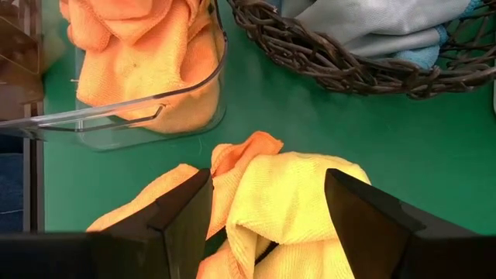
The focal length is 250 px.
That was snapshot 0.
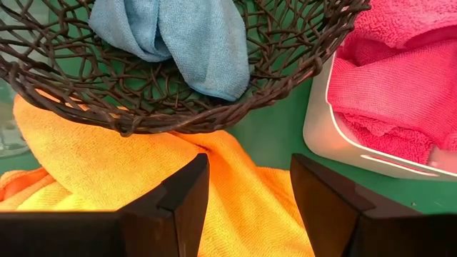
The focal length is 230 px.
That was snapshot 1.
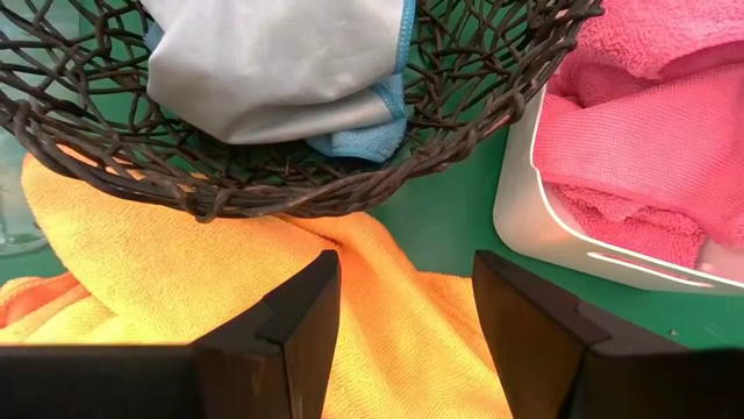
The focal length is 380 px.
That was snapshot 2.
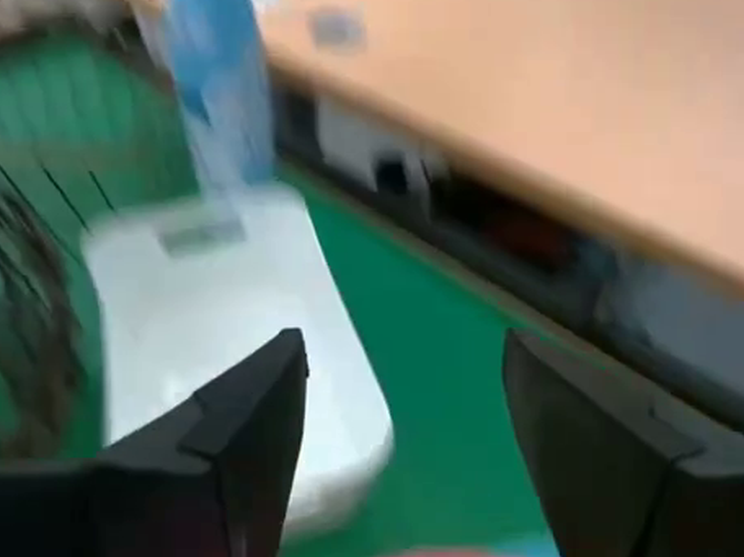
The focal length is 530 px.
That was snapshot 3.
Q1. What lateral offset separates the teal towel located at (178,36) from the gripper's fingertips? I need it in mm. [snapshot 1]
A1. 55 left

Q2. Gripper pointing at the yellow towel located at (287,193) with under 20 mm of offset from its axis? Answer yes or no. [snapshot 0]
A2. no

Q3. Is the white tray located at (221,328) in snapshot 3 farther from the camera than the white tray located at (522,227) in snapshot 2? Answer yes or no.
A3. yes

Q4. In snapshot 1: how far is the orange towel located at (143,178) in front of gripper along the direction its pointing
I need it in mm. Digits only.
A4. 69

